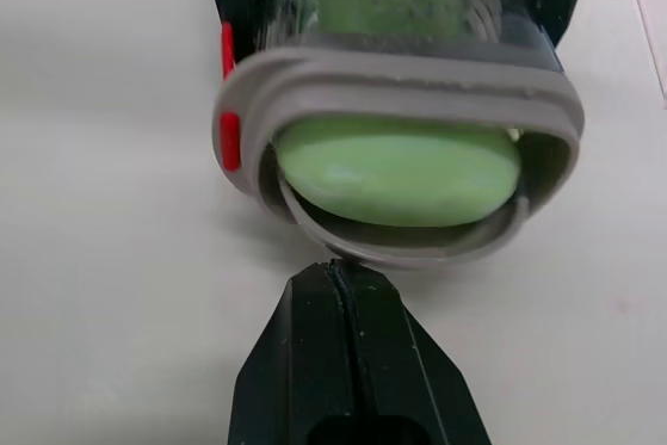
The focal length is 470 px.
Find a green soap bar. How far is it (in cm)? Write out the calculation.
Pixel: (371, 171)
Opposite edges: (280, 163), (515, 182)
Size in the image = √((515 - 280)² + (182 - 163)²) = 236 px
True size ≈ 4.5 cm
Distance from the camera = focal length · true size / size in the image = 470 · 4.5 / 236 = 9.0 cm
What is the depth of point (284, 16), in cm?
10.2
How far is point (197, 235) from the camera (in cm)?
11.9
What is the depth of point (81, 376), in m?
0.103
